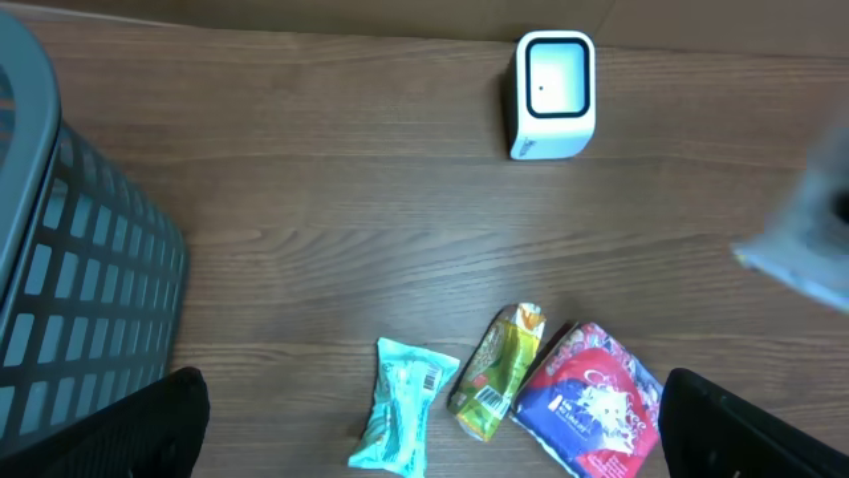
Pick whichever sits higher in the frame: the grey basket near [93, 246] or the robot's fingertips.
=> The grey basket near [93, 246].
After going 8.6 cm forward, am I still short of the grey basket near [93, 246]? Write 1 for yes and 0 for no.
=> 1
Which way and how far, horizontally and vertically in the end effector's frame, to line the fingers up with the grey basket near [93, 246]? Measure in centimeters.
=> 21.4 cm to the left, then 5.1 cm down.
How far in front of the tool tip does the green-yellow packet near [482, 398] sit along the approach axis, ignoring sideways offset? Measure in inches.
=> 9.0 in.
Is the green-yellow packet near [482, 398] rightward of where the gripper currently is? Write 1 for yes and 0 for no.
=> 1
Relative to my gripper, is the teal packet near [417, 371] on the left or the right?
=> Left.
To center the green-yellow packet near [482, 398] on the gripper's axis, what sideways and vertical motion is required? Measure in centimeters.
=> 5.1 cm to the right, then 24.0 cm down.
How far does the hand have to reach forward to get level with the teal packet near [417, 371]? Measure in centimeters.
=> 25.9 cm.
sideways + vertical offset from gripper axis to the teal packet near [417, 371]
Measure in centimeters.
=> 1.1 cm to the left, then 23.5 cm down.
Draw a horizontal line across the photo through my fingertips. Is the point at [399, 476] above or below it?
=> Below.
